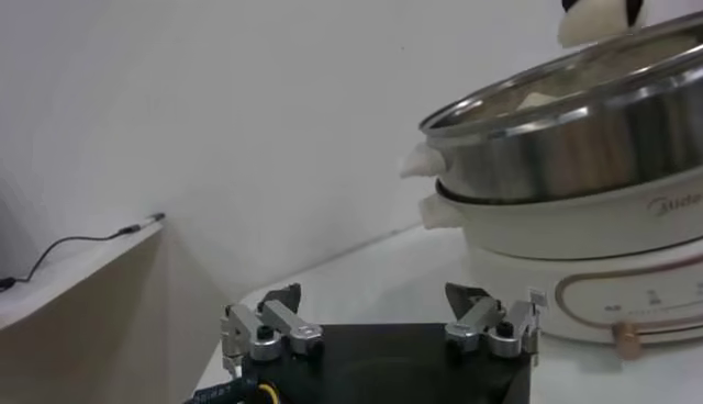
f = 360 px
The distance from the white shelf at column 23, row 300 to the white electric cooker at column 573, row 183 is 61.6 centimeters.
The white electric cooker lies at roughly 25.7 centimeters from the camera.
